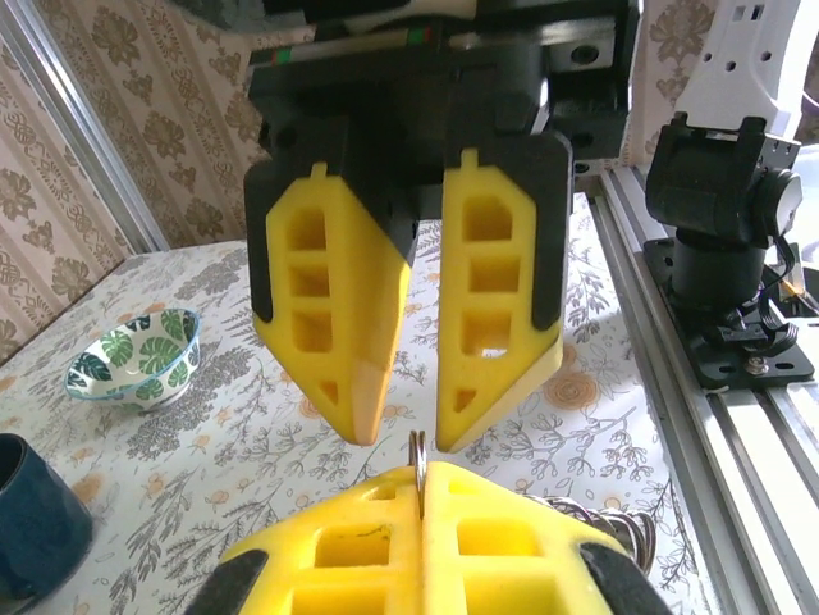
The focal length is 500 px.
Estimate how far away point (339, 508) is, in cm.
7.4
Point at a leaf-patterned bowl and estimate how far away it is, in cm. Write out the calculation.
Position in the image: (141, 365)
Edge pixels: (74, 360), (198, 360)
Span in the image = 198 − 74 = 124 px
Physical span ≈ 11.7 cm
Distance = focal length × physical span ÷ span in the image = 500 × 11.7 ÷ 124 = 47.2 cm
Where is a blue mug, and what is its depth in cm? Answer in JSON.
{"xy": [46, 528], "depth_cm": 31.7}
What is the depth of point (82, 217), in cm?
74.0
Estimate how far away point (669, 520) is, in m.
0.278
